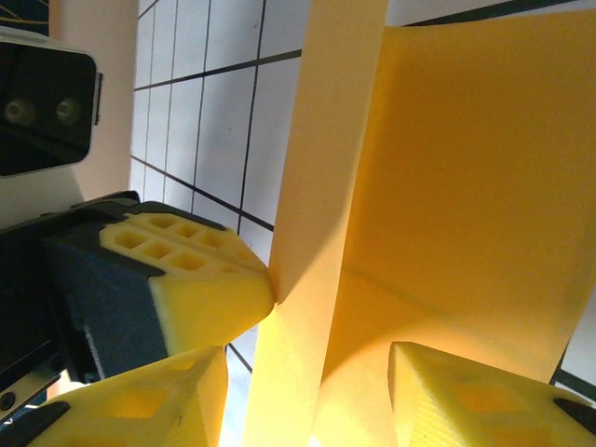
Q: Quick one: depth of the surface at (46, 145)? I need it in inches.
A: 5.2in.
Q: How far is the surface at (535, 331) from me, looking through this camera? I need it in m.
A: 0.104m.
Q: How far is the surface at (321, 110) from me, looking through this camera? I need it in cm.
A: 11.2cm.
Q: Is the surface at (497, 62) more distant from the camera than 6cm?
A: Yes.
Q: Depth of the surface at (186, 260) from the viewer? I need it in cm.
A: 12.8cm.
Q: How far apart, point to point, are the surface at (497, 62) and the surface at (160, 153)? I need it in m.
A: 0.393m.
